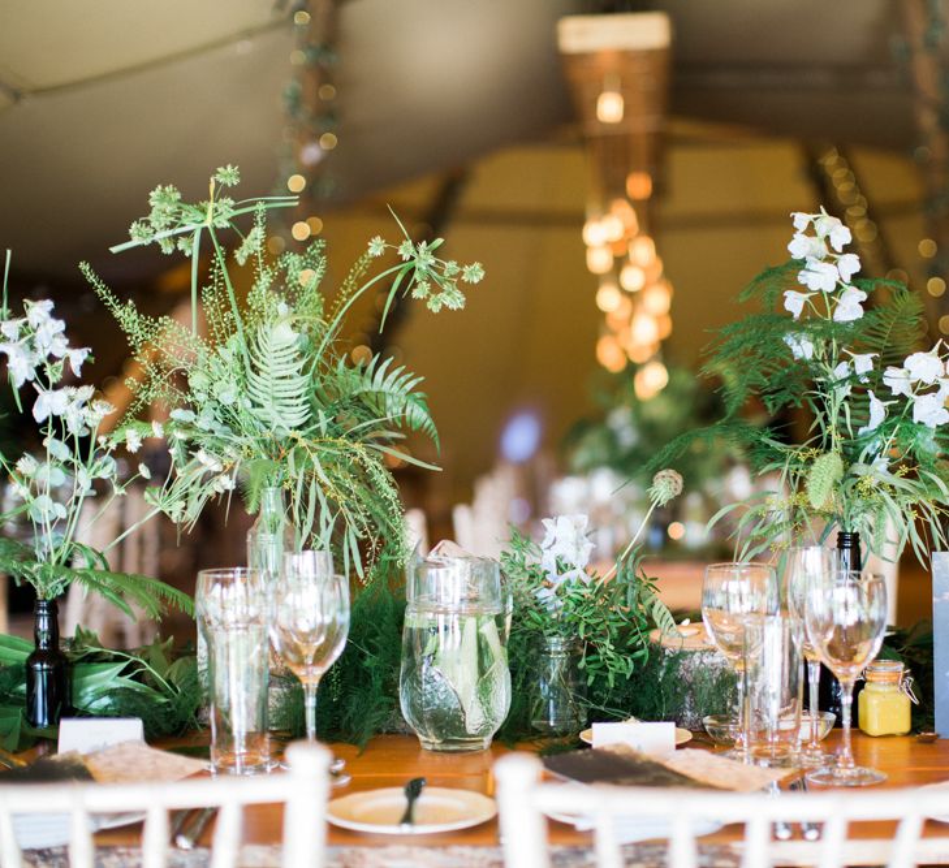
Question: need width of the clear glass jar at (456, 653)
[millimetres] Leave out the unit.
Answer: 103

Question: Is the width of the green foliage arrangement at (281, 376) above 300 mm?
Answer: Yep.

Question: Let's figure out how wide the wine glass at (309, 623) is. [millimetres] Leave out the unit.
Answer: 74

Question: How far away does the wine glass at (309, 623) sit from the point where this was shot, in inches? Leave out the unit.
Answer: 70.7

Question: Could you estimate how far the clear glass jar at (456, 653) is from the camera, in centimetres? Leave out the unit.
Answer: 192.4

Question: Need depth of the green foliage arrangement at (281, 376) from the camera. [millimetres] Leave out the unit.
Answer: 1981

